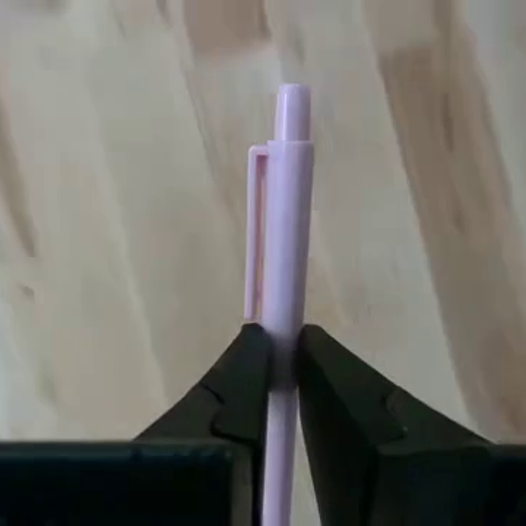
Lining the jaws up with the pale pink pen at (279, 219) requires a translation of 0.3 cm to the left and 3.1 cm up.
